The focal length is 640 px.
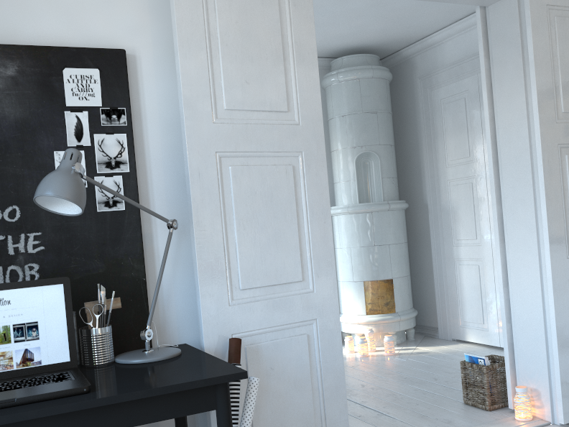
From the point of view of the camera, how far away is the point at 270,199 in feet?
8.62

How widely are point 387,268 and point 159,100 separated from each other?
12.1ft

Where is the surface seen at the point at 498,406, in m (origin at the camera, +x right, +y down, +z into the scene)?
(1.26, 1.14, 3.72)

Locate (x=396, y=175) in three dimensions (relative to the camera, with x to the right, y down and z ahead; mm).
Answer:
(1065, -358, 6088)

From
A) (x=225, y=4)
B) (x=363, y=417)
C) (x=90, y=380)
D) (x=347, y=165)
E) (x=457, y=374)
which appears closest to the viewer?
(x=90, y=380)

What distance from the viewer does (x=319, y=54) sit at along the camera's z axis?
6.19 metres

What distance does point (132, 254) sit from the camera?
244 centimetres

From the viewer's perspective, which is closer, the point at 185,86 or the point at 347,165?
the point at 185,86

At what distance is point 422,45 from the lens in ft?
19.7

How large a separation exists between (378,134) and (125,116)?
3804 millimetres

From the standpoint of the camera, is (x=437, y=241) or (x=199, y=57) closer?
(x=199, y=57)

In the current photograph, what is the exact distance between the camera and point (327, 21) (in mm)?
5228

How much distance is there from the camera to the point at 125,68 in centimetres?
248

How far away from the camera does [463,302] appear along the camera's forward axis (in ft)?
18.8

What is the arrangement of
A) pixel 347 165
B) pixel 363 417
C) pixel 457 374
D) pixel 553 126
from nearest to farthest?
1. pixel 553 126
2. pixel 363 417
3. pixel 457 374
4. pixel 347 165

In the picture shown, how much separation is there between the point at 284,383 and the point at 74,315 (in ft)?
2.96

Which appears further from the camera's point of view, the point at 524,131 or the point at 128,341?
the point at 524,131

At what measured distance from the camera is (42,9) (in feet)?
7.94

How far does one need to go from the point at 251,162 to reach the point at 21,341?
111 cm

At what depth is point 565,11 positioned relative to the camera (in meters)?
3.47

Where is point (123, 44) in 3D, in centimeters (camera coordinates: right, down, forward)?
(-63, -67, 254)

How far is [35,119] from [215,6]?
2.71 feet

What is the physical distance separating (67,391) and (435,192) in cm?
477
